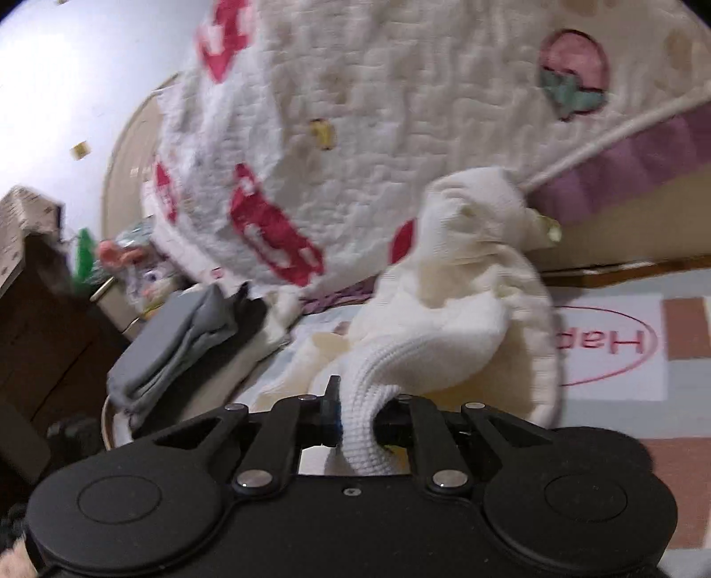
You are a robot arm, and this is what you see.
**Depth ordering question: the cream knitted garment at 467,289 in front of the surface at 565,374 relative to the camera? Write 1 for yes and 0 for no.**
0

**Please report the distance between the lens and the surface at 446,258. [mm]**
261 mm

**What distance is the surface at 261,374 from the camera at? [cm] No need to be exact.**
54 cm

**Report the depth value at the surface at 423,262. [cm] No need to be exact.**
29 cm

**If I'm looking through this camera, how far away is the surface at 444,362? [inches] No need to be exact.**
5 in

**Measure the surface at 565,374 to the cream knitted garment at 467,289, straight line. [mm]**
109 mm

